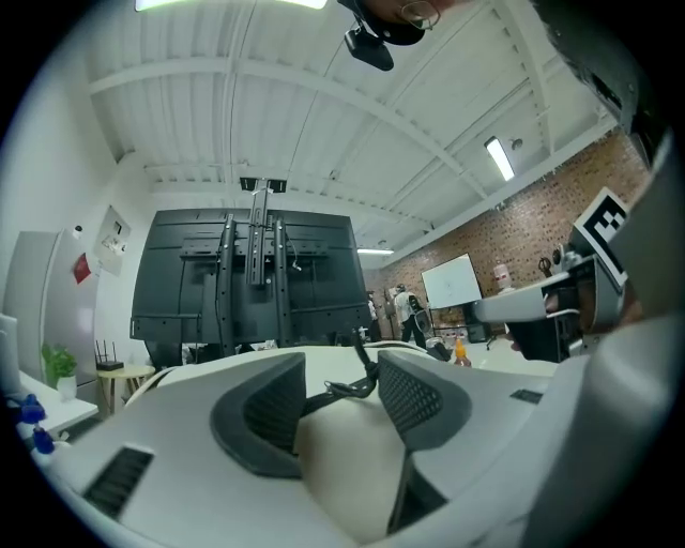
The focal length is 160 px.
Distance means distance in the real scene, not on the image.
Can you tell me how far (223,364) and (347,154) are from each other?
2.401 m

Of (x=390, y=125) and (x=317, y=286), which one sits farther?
(x=390, y=125)

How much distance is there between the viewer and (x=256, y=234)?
68.2 centimetres

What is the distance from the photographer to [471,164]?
2.072m

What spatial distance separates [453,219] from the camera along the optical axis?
346.1 centimetres

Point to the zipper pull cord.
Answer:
[349, 387]

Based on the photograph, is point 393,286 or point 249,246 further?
point 393,286

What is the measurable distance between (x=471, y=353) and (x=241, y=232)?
137.72 inches

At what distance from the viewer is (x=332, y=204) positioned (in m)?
2.631

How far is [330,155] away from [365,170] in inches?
23.61

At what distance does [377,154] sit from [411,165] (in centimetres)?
63.8

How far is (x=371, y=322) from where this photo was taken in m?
0.841

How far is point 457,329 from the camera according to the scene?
9.876 ft

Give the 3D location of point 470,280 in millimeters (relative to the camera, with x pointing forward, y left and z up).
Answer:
(2629, -2469, -199)

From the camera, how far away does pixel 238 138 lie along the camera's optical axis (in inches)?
52.59

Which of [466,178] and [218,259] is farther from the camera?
[466,178]

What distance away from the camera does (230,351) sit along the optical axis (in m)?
0.465

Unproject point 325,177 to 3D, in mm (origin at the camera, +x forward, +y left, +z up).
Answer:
(2201, 235, 1391)
